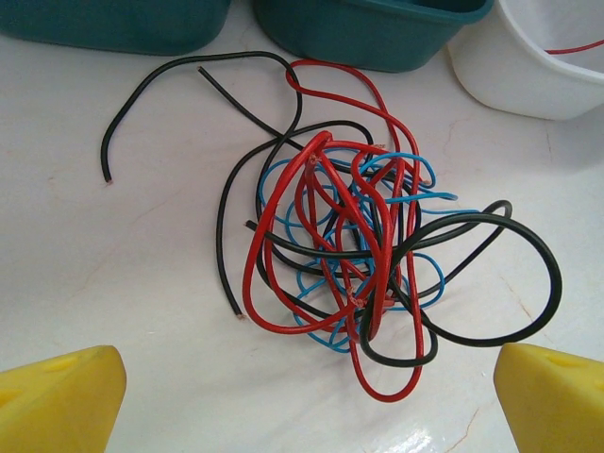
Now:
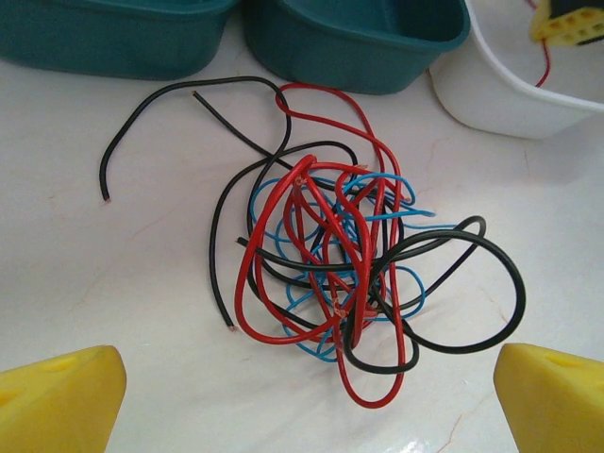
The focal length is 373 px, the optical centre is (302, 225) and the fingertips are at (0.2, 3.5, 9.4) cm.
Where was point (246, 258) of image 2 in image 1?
[254, 243]
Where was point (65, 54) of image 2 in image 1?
[63, 25]
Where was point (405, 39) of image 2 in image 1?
[425, 9]
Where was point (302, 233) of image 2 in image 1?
[314, 217]
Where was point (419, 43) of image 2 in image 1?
[440, 14]
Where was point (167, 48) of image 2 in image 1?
[171, 20]
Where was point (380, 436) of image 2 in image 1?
[395, 430]
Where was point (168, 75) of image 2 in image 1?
[172, 49]
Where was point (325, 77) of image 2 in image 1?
[337, 53]
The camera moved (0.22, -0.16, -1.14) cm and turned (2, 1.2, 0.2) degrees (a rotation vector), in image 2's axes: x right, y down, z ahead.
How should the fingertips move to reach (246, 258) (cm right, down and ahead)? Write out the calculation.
In image 1: (254, 243)
Lens distortion: small
Without the rotation = (254, 243) rotated by (-2, -1.2, -0.2) degrees = (246, 256)
Parallax in y = 256 - 258 = -2 px, too small to triangulate
Depth by eye ~ 15.6 cm
Right of the camera = (x - centre x) * depth / focal length = (246 - 302) * 15.6 / 373 = -2.3 cm
Down from the camera = (y - centre y) * depth / focal length = (258 - 225) * 15.6 / 373 = 1.4 cm
From the fingertips = (right, down, depth) - fingertips = (-2.3, 1.4, 15.6) - (0.2, 3.5, 9.4) = (-2.5, -2.1, 6.2) cm
Between the fingers? no
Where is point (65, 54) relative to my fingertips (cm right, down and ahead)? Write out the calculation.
In image 1: (63, 25)
Lens distortion: small
Without the rotation = (63, 25) rotated by (-2, -1.2, -0.2) degrees = (56, 40)
Parallax in y = 40 - 54 = -14 px
Pixels from centre = 40 - 225 = -185 px
Depth = (focal length * move down - pixels from centre * move ahead) / parallax = (373 * (-0.16) - (-185) * (-1.14)) / (-14) = (-59.68 - 210.9) / (-14) = -270.58 / (-14) = 19.3 cm
Right of the camera ~ -12.4 cm
Down from the camera ~ -9.1 cm
From the fingertips = (right, down, depth) - fingertips = (-12.4, -9.1, 19.3) - (0.2, 3.5, 9.4) = (-12.6, -12.6, 9.9) cm
Between the fingers? no
